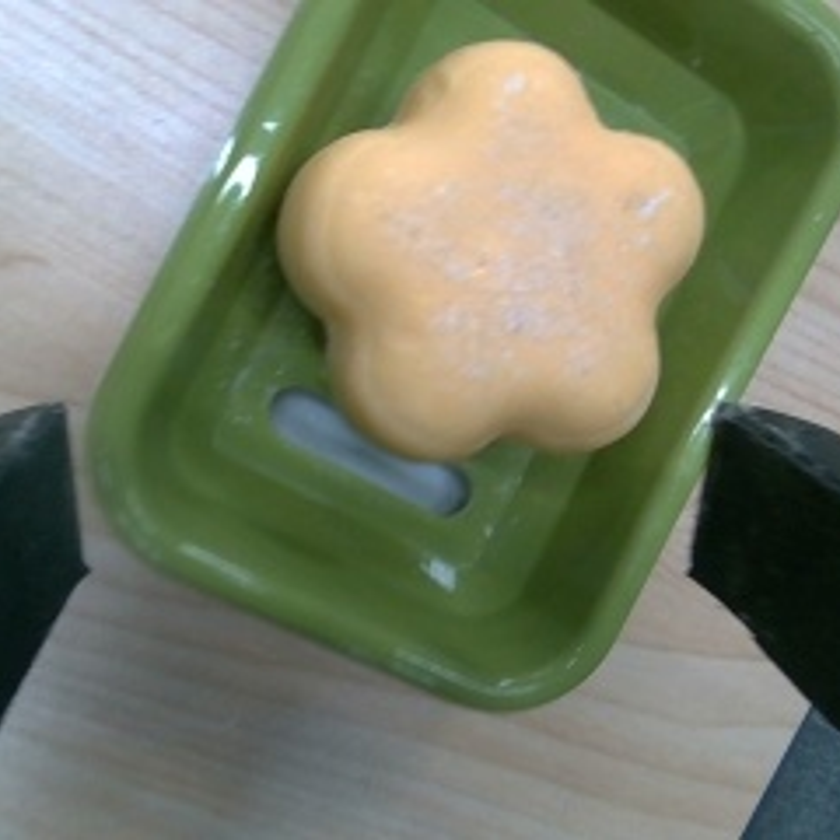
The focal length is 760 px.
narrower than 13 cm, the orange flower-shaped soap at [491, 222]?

yes

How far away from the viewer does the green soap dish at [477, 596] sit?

14.5 cm

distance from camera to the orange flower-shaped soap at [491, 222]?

9.9 cm

